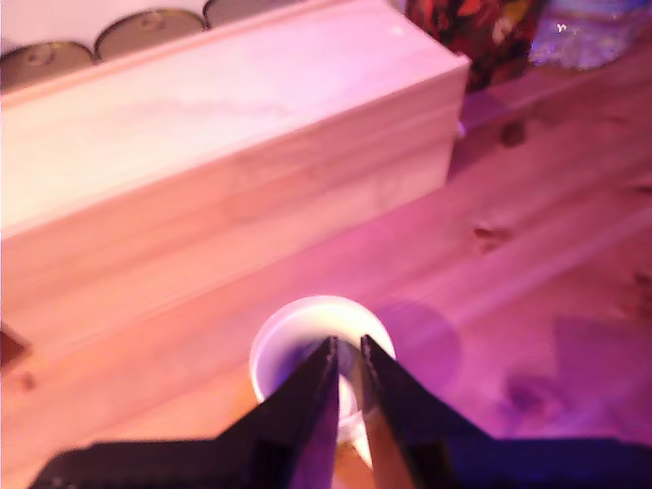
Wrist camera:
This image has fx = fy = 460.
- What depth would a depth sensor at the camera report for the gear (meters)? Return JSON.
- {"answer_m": null}
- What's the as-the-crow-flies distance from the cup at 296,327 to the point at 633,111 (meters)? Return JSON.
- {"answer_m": 0.456}
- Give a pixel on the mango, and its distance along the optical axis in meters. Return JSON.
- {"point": null, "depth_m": null}
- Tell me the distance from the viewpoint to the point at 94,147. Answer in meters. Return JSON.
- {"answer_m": 0.314}
